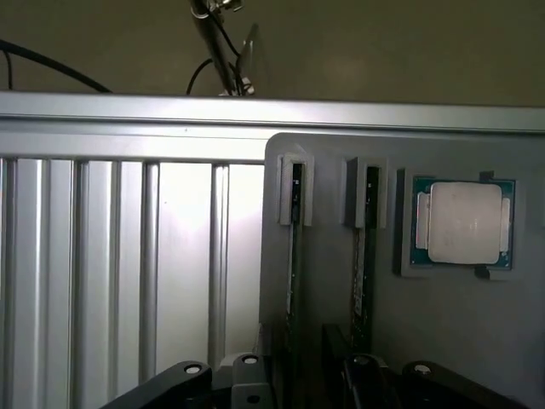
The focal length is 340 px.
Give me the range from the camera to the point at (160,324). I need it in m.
Maybe 0.194 metres.

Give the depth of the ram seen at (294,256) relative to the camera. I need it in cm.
The camera is 17.6 centimetres from the ram seen at (294,256).

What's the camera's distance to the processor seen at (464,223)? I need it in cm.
17.1 centimetres from the camera.

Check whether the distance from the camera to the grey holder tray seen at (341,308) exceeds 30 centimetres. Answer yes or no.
No.

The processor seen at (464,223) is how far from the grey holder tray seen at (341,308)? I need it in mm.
I get 78 millimetres.

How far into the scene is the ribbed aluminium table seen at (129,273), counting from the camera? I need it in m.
Looks like 0.195 metres.

